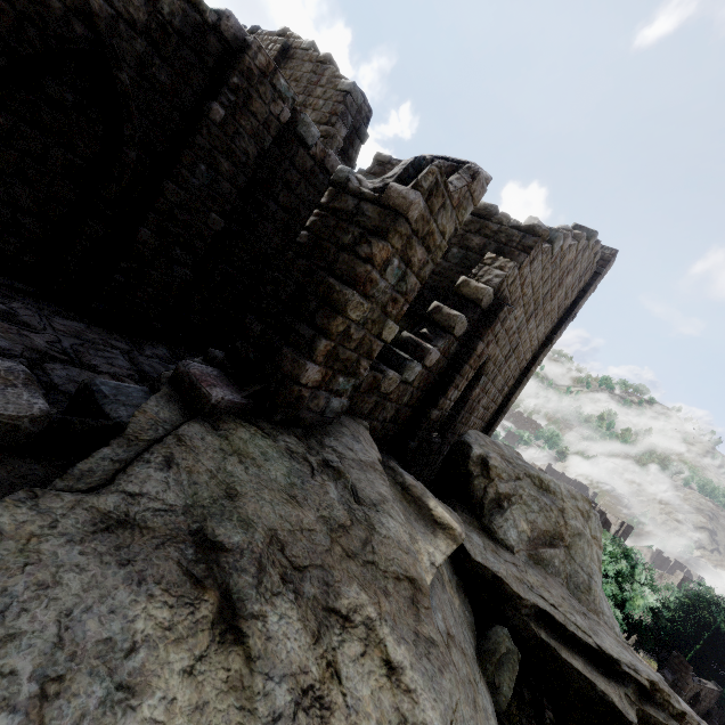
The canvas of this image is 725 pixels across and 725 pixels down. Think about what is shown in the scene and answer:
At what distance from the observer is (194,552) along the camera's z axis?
2.34 metres

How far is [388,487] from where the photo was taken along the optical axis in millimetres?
4643

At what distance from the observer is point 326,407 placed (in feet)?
16.7

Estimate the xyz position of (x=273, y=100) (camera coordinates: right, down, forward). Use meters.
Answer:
(-1.79, -5.26, 7.35)

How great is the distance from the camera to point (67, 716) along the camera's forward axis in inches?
54.8

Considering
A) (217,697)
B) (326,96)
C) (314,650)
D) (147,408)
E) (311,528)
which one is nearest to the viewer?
(217,697)

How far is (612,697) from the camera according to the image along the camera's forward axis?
6108 mm

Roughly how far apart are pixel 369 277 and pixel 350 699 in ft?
12.1

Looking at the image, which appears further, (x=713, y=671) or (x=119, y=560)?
(x=713, y=671)

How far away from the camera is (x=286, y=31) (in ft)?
52.9

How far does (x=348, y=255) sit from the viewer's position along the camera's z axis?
4411mm

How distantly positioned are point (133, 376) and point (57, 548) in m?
4.65

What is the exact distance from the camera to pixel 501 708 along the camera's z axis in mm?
5421

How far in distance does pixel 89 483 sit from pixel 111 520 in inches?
16.2

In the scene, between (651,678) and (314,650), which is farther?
(651,678)

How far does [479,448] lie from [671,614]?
43.3 meters

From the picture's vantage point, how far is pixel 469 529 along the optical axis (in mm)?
7706

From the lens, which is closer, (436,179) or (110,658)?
(110,658)

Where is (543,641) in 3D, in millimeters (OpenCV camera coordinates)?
(3238, 4984, 6510)

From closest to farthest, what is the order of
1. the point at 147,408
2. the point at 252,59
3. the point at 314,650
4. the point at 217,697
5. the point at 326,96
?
1. the point at 217,697
2. the point at 314,650
3. the point at 147,408
4. the point at 252,59
5. the point at 326,96

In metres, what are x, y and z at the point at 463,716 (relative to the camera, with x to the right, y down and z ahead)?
(1.11, 3.87, 3.98)

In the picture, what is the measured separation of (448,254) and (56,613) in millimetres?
10107

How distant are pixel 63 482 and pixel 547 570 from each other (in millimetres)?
10008
